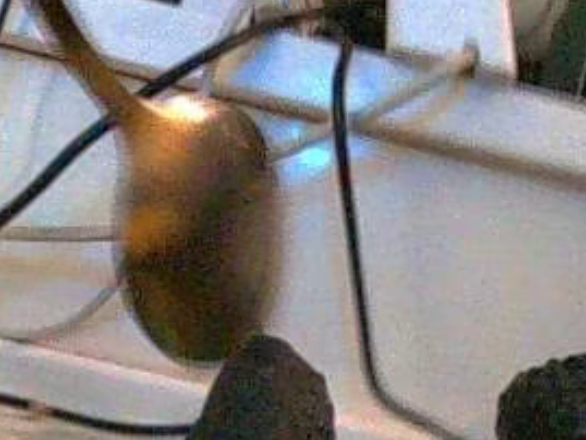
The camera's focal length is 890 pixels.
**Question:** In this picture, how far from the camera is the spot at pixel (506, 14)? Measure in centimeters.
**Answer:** 46.3 centimeters.

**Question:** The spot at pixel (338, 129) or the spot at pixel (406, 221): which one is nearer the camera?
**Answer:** The spot at pixel (338, 129).

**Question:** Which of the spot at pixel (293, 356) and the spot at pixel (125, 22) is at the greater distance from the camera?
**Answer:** The spot at pixel (125, 22).

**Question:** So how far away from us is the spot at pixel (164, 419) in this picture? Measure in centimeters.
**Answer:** 48.9 centimeters.

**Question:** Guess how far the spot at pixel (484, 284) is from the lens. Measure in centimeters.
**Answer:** 49.6 centimeters.

